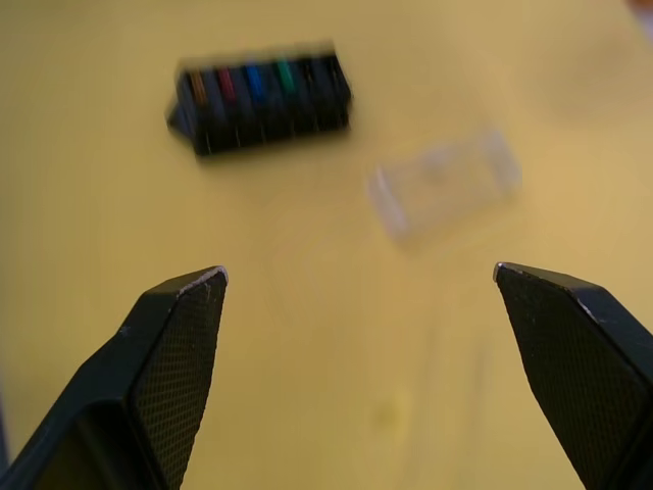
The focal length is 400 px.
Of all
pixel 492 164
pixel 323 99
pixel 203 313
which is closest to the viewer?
pixel 203 313

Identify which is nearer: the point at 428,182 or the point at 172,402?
the point at 172,402

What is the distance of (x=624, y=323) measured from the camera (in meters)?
0.07

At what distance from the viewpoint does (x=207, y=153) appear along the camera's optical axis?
0.21 metres

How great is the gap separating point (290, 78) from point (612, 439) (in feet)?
0.66

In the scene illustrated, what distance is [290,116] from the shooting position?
0.21m

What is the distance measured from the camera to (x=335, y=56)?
0.22 meters

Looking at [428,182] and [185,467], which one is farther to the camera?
[428,182]

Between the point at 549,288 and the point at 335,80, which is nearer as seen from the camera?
the point at 549,288

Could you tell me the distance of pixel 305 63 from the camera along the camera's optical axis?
21.8 centimetres

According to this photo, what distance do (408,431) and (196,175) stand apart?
0.17 m

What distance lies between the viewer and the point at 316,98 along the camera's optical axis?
0.21 metres

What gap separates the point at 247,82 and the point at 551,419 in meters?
0.19

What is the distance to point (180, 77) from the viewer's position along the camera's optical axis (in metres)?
0.20

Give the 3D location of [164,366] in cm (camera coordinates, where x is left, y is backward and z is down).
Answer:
(2.6, -6.4, 2.0)

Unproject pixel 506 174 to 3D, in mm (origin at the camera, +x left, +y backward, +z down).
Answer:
(-118, -264, -45)

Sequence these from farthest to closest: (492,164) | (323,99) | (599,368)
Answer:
1. (492,164)
2. (323,99)
3. (599,368)

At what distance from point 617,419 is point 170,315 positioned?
0.07m

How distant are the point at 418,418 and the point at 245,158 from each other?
16.1 cm

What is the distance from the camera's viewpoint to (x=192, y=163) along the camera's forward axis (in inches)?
8.55

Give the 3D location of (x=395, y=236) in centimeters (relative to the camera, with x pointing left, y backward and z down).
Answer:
(-3.9, -22.9, -0.3)

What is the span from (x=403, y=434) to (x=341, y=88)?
179 mm

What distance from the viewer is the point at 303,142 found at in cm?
23.6
